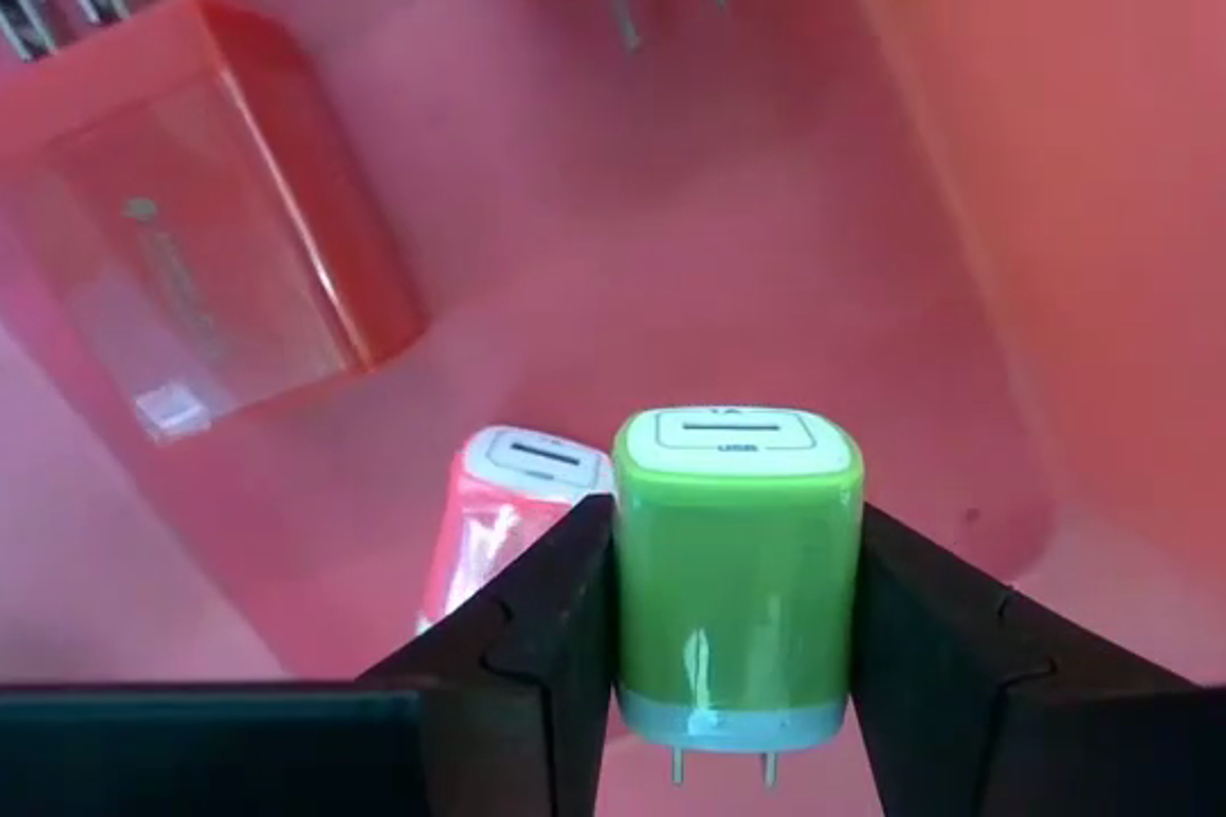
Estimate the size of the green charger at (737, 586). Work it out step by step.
True span: about 4.2 cm
Edges: (737, 407), (737, 752)
Apparent span = 752 - 407 = 345 px
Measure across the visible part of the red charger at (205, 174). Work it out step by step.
True span: about 4.7 cm
Edges: (35, 255), (330, 115)
Apparent span = sqrt((330 - 35)^2 + (255 - 115)^2) = 327 px
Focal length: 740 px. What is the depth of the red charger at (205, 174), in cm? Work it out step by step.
Distance = focal length * true span / apparent span = 740 * 4.7 / 327 = 10.6 cm
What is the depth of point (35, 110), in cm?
10.0
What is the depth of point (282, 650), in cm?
16.0
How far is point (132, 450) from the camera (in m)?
0.14
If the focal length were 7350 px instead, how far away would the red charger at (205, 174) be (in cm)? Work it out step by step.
Distance = focal length * true span / apparent span = 7350 * 4.7 / 327 = 105.6 cm
